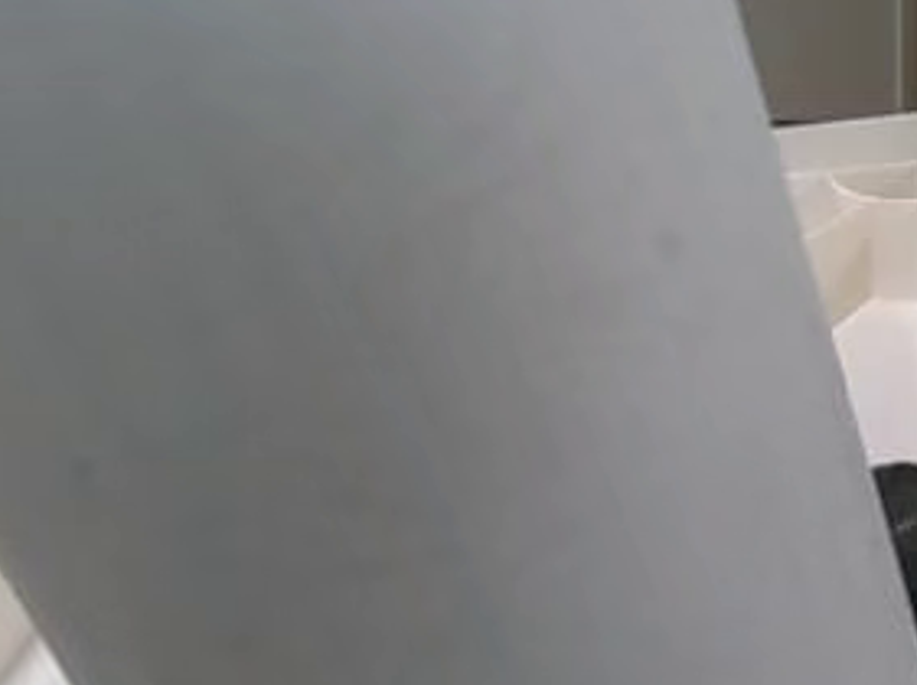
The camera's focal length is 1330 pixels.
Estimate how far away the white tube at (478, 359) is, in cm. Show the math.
Real size ≈ 3.8 cm
Edges: (36, 618), (778, 185)
Size in pixels = √((778 - 36)² + (618 - 185)²) = 859 px
Distance from the camera = focal length × real size / size in pixels = 1330 × 3.8 / 859 = 5.9 cm
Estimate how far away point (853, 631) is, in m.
0.06
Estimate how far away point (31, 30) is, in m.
0.06
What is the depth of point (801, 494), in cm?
5.7
